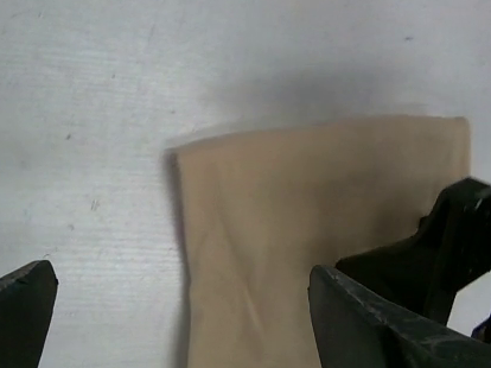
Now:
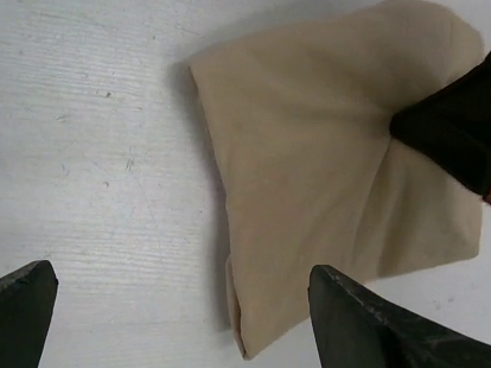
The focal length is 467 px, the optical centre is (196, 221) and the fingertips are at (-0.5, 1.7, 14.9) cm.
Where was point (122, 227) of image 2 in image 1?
[90, 268]
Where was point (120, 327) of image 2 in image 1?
[93, 367]
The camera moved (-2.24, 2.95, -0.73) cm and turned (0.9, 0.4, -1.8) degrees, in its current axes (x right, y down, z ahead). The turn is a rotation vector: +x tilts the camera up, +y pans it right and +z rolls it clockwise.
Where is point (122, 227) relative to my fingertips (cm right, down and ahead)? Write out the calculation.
Same point in image 1: (90, 268)
Lens distortion: small
Without the rotation = (90, 268) rotated by (-0.9, -0.4, 1.8) degrees = (85, 272)
Disparity in y = 272 − 227 = 45 px
Pixels from centre = 272 − 221 = 51 px
Depth = (focal length × move down − pixels from centre × move ahead) ÷ disparity = (467 × 2.95 − 51 × (-0.73)) ÷ 45 = (1377.65 − (-37.23)) ÷ 45 = 1414.88 ÷ 45 = 31.4 cm
Right of the camera = (x − centre x) × depth ÷ focal length = (122 − 196) × 31.4 ÷ 467 = -5.0 cm
Down from the camera = (y − centre y) × depth ÷ focal length = (227 − 221) × 31.4 ÷ 467 = 0.4 cm
From the fingertips = (right, down, depth) − fingertips = (-5.0, 0.4, 31.4) − (-0.5, 1.7, 14.9) = (-4.5, -1.3, 16.5) cm
Between the fingers? no
